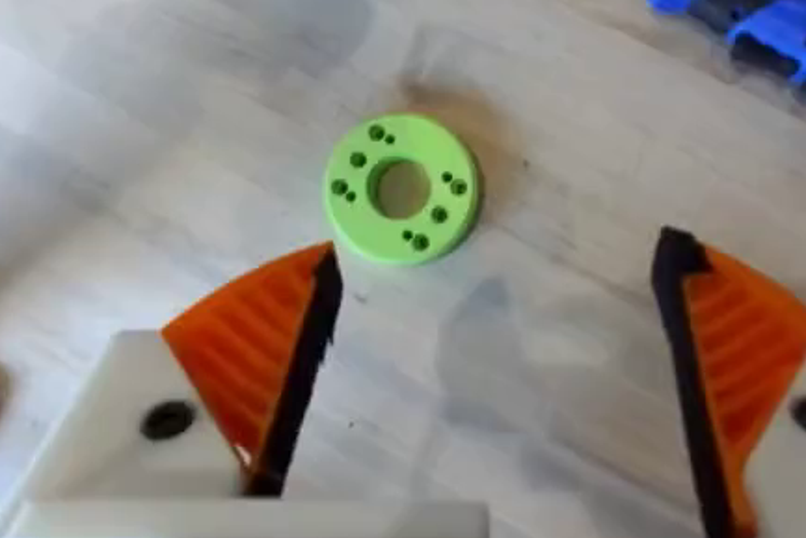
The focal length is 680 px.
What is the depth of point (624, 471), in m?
0.39
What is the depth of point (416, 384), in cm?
40.8
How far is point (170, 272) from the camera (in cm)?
43.8
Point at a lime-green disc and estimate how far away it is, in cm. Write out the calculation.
Position in the image: (395, 138)
Opposite edges: (324, 189), (479, 189)
Apparent span = 479 − 324 = 155 px
True span ≈ 9.3 cm
Distance from the camera = focal length × true span / apparent span = 680 × 9.3 / 155 = 40.8 cm
